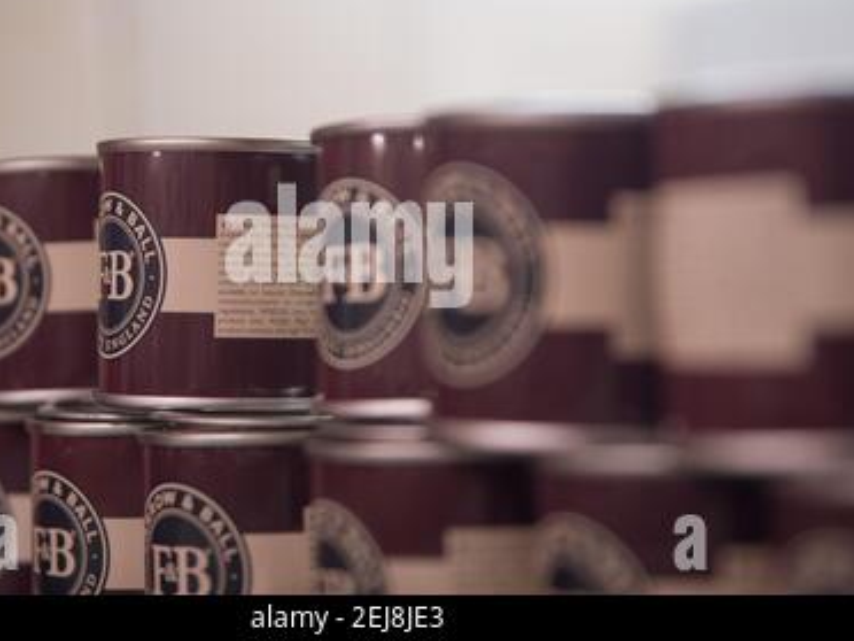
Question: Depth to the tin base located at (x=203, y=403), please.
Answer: 0.859 m

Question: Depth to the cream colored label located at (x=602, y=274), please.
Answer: 0.724 m

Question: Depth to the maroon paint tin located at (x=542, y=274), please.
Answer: 0.726 m

